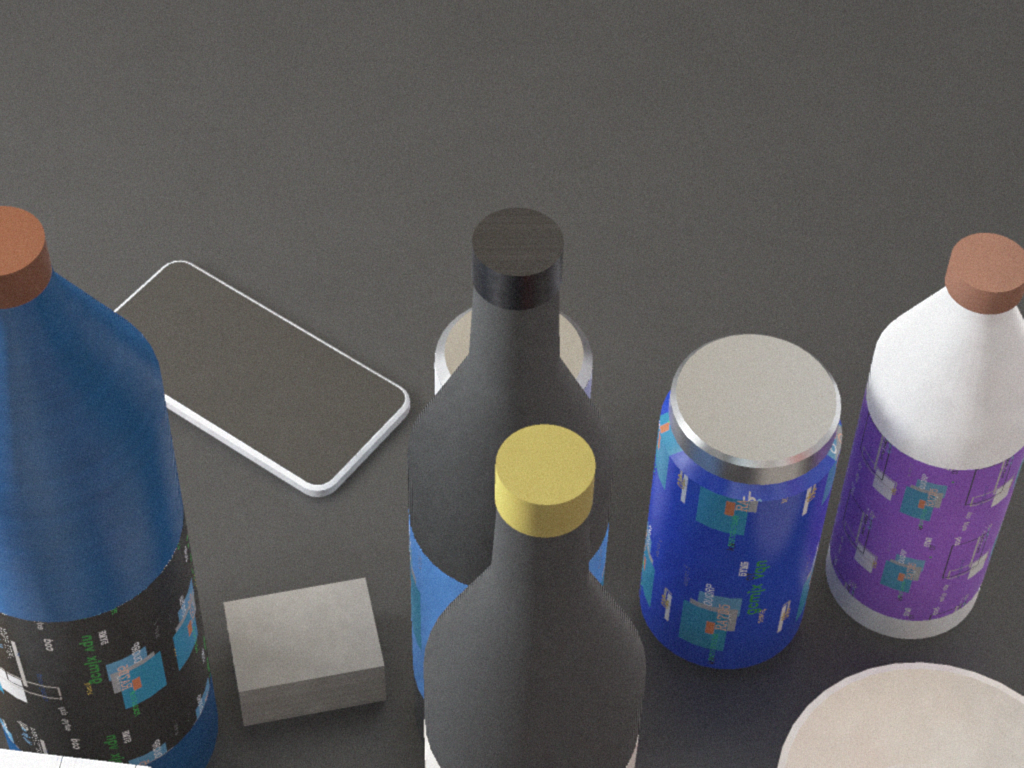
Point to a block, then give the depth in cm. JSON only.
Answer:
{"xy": [305, 651], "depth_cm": 94.1}

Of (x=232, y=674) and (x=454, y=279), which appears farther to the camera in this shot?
(x=454, y=279)

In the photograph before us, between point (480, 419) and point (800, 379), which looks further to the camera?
point (800, 379)

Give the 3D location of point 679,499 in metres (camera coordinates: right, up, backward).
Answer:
(0.067, -0.046, -0.890)

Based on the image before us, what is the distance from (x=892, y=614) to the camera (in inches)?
38.26

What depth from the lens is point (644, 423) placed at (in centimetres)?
105.6

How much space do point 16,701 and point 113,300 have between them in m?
0.291

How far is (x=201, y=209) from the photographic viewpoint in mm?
1136

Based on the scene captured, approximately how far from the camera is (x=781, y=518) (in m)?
0.880

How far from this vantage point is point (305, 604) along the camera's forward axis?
0.956m

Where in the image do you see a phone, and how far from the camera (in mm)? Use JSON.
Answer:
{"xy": [262, 380], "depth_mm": 1057}

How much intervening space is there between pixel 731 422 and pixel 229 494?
27.1cm

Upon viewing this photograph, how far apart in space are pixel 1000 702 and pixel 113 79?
0.578 meters

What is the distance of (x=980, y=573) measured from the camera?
964 millimetres

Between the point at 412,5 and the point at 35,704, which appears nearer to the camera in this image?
the point at 35,704

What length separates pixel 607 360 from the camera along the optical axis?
1080 millimetres

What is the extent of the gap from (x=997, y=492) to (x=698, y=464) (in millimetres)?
132

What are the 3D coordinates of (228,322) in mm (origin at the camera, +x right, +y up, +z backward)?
(-138, 30, -1079)

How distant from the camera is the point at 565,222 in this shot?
113.6 centimetres
